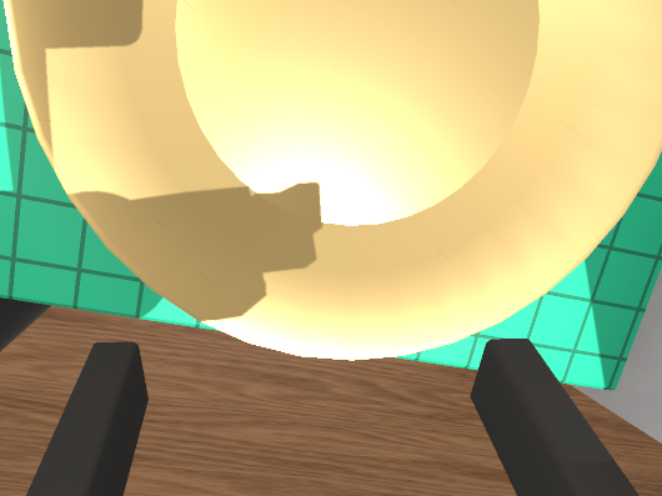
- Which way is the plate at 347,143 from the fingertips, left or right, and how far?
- Right: 26 mm
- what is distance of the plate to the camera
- ~215 mm
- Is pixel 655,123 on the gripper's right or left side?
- Right
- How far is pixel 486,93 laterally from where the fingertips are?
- Right: 86 mm
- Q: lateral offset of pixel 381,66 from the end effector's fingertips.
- Right: 39 mm
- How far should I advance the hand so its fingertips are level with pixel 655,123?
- ~126 mm
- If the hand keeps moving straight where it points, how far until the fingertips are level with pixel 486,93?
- ~142 mm
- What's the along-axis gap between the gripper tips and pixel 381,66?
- ~141 mm
